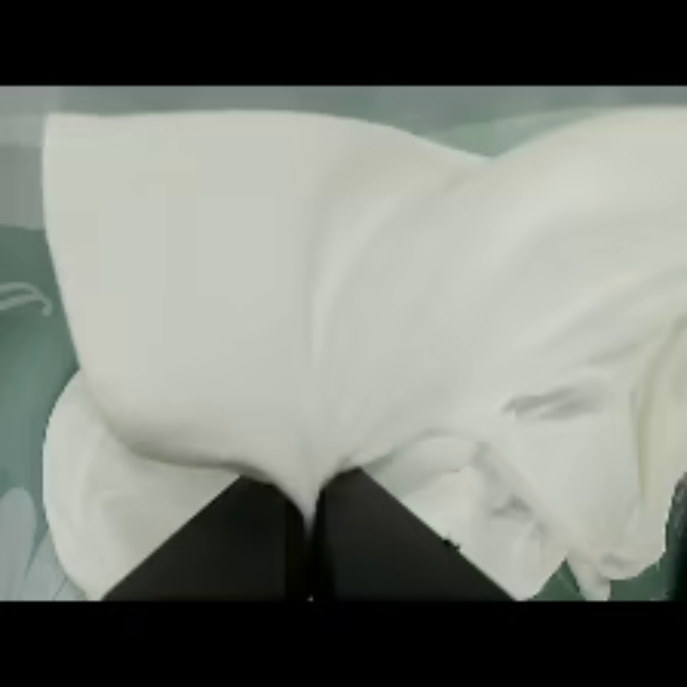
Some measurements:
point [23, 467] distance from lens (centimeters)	20
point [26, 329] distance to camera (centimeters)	20
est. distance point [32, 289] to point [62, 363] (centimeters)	2
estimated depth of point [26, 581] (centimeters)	21
